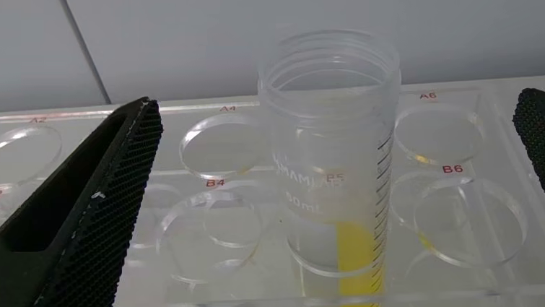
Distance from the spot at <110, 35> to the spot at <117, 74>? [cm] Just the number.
2.9
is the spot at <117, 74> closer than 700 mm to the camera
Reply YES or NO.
YES
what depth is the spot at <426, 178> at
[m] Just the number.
0.206
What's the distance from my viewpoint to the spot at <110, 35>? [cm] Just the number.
28.5
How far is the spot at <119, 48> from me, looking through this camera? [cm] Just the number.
29.1
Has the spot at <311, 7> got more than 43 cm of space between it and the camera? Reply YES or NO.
NO
